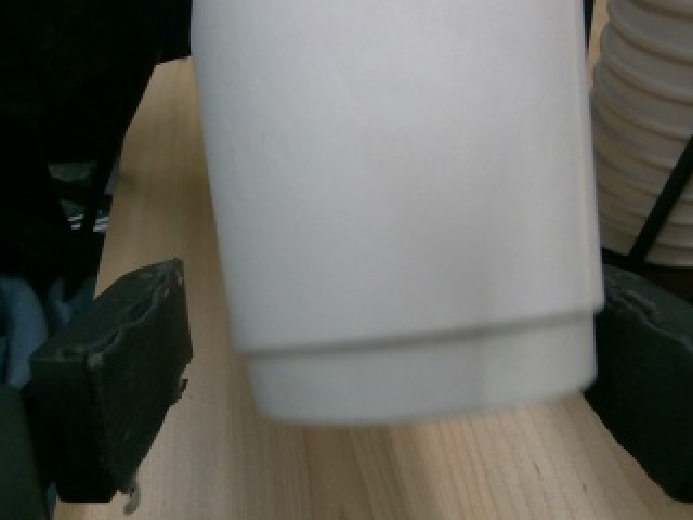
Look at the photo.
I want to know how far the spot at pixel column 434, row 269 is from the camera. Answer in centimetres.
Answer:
It's about 7.4 cm away.
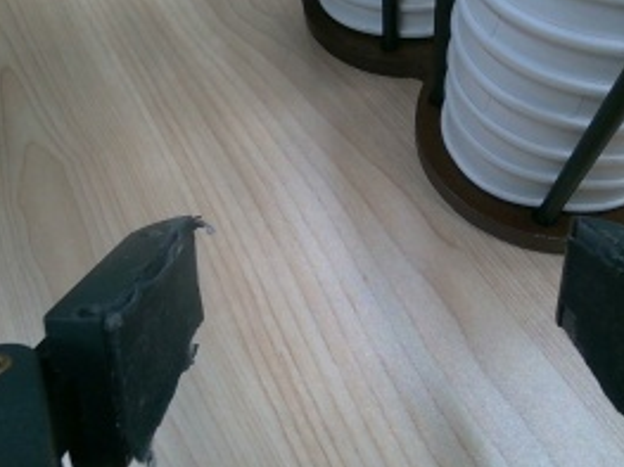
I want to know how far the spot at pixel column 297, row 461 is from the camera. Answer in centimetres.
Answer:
It's about 16.0 cm away.
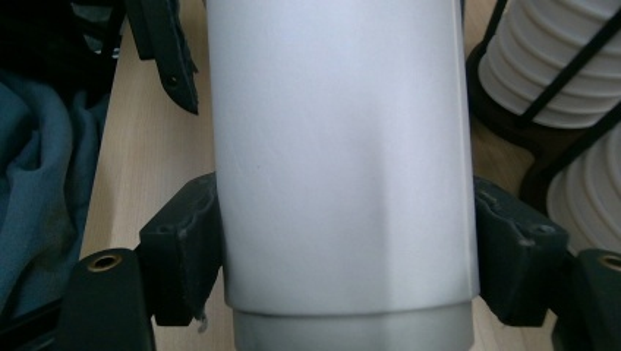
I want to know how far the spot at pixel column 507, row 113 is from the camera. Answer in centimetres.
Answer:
It's about 20.7 cm away.
